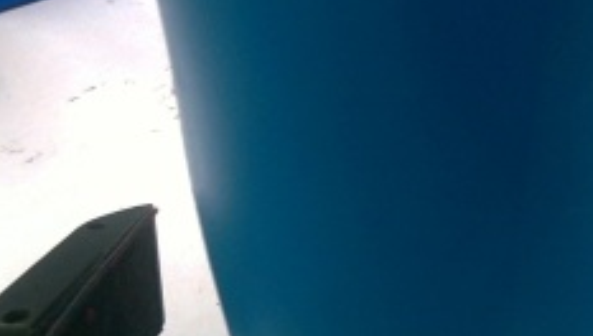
Between point x=105, y=159 and point x=449, y=309, the one that lies farther from the camera is point x=105, y=159.
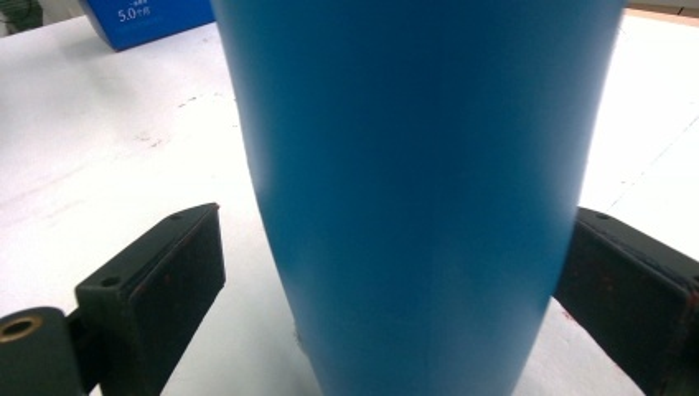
Between point x=652, y=60 and point x=534, y=377, the one that lies farther from the camera is point x=652, y=60.
